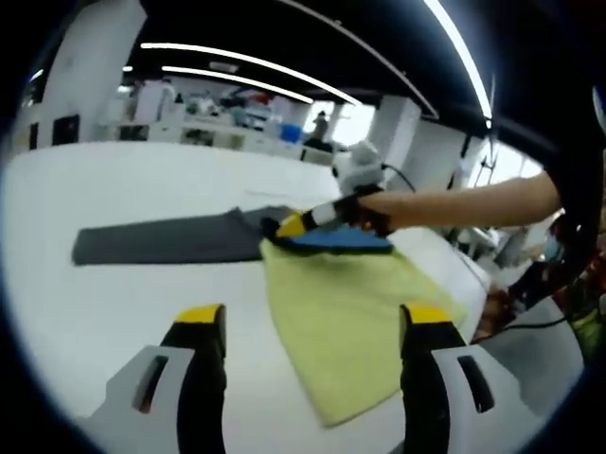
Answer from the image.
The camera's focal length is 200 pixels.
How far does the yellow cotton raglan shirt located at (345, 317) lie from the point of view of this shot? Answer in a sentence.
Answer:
The yellow cotton raglan shirt located at (345, 317) sits 0.232m from the camera.
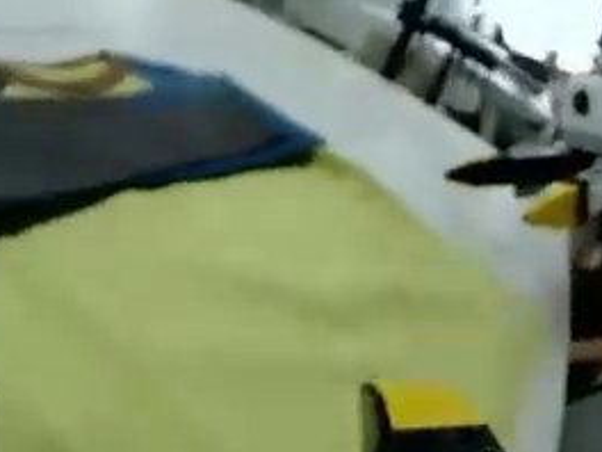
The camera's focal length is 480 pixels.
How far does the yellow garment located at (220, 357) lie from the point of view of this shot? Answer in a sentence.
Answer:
The yellow garment located at (220, 357) sits 0.199m from the camera.
